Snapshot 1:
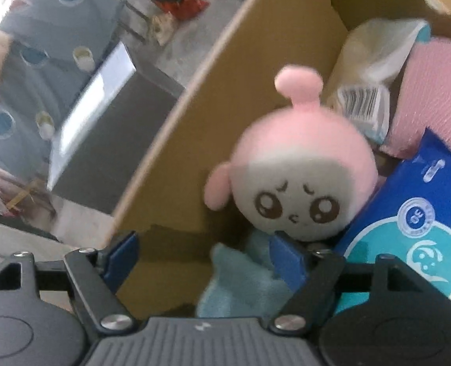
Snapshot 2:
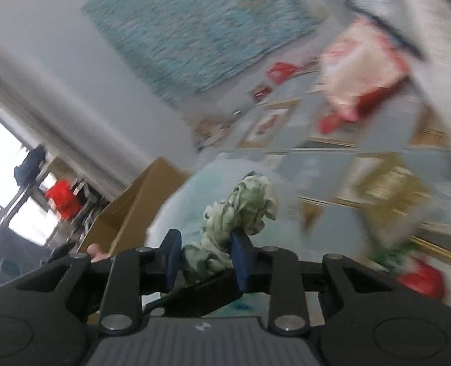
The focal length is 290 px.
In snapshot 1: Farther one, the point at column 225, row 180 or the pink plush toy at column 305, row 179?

point at column 225, row 180

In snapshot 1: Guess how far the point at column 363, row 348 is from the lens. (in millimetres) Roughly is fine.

48

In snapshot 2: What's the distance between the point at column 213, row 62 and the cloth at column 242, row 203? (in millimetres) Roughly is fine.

1957

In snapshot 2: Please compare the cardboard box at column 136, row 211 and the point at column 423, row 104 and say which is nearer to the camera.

point at column 423, row 104

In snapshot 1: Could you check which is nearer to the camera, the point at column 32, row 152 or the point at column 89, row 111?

point at column 89, row 111

